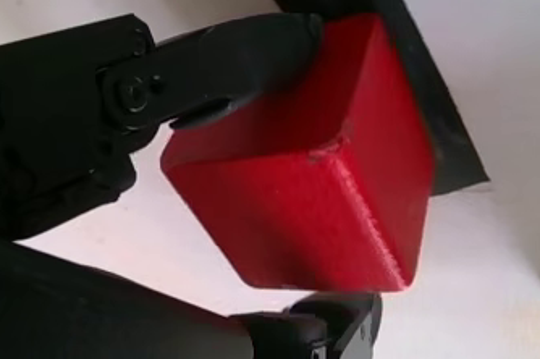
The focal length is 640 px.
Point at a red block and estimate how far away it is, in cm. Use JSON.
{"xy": [306, 185], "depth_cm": 12.9}
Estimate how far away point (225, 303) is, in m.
0.29
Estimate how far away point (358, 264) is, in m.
0.14
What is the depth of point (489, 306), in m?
0.21
